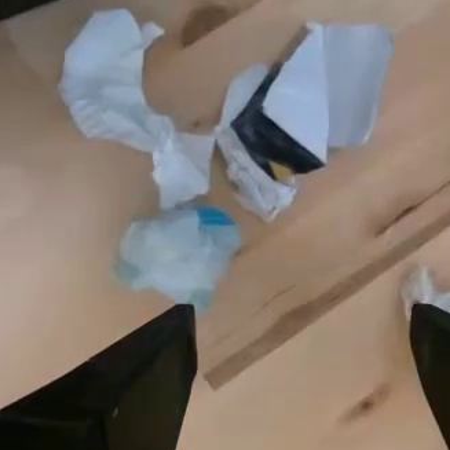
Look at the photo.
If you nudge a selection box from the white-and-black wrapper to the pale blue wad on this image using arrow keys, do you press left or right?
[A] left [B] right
[A]
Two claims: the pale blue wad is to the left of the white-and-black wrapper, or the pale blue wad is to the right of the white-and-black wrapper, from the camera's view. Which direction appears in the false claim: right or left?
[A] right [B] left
[A]
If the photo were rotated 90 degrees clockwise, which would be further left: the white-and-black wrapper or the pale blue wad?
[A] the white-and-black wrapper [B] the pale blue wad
[B]
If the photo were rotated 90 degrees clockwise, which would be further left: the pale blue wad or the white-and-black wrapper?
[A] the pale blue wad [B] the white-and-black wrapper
[A]
